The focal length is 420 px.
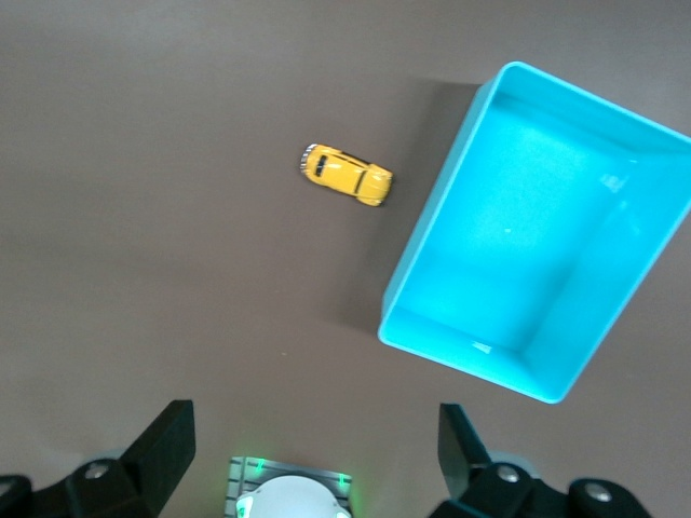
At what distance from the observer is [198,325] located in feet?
1.943

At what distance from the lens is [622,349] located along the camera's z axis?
0.583 m

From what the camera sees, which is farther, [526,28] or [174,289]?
[174,289]

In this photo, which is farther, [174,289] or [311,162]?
[174,289]

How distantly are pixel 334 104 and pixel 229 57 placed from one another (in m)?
0.133

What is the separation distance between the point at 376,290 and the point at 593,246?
28.0 centimetres

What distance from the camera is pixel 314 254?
0.556m

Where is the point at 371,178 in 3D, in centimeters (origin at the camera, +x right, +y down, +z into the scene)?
(2.8, -9.7, 49.2)

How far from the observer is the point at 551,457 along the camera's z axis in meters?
0.643

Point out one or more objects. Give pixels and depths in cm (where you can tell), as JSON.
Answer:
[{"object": "car", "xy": [346, 175], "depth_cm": 48.7}, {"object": "bin", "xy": [424, 261]}]

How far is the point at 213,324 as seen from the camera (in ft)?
1.939

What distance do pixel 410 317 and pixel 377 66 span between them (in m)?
0.315

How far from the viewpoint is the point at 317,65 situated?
0.486 metres

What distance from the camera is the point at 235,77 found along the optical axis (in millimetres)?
491

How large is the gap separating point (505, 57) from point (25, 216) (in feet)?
2.099

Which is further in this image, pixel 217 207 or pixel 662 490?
pixel 662 490

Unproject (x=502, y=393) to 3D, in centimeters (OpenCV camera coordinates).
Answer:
(22.7, 19.5, 61.1)

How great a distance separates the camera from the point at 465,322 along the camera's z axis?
1.892ft
